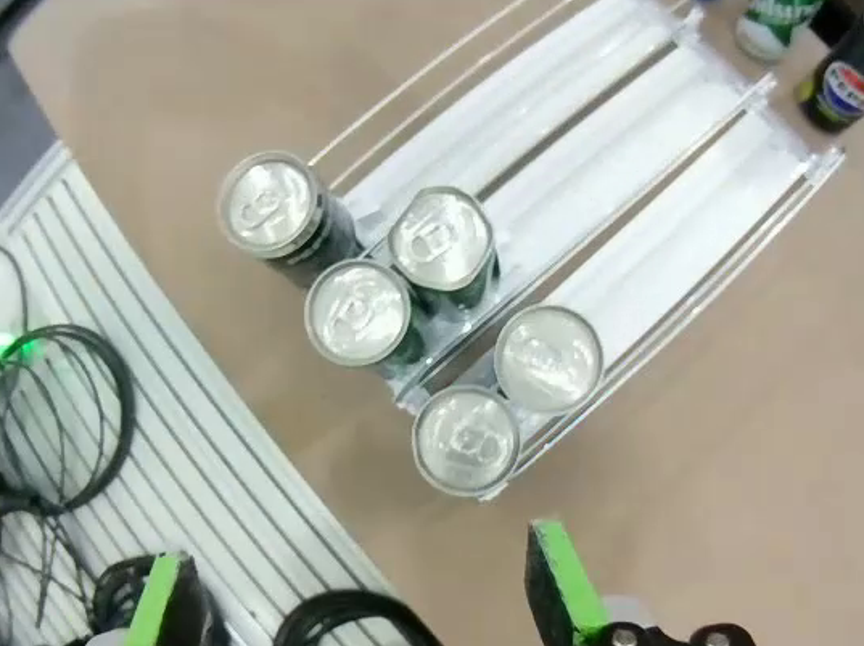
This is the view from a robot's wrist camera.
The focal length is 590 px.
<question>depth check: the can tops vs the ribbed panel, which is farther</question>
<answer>ribbed panel</answer>
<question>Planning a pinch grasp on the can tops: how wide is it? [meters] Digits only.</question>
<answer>0.054</answer>
